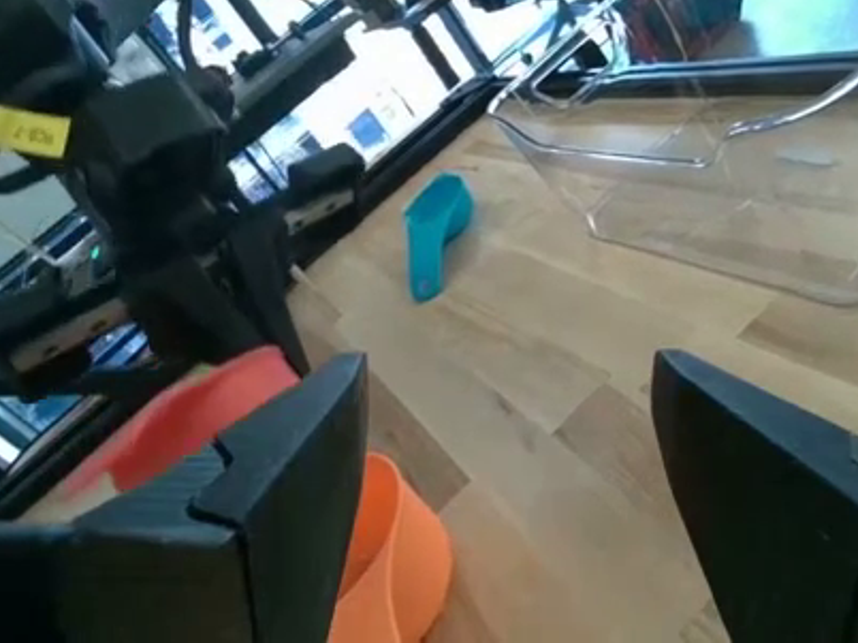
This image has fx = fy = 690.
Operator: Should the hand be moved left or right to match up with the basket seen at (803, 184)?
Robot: Right.
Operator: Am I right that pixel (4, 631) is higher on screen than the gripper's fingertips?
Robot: No.
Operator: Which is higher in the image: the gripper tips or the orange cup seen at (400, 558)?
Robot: The gripper tips.
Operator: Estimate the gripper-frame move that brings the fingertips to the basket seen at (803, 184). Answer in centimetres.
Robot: Right: 18 cm, down: 4 cm and forward: 28 cm.
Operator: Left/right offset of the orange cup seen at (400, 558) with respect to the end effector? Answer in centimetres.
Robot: Left: 3 cm.
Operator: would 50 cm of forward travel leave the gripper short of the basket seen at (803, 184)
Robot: No.
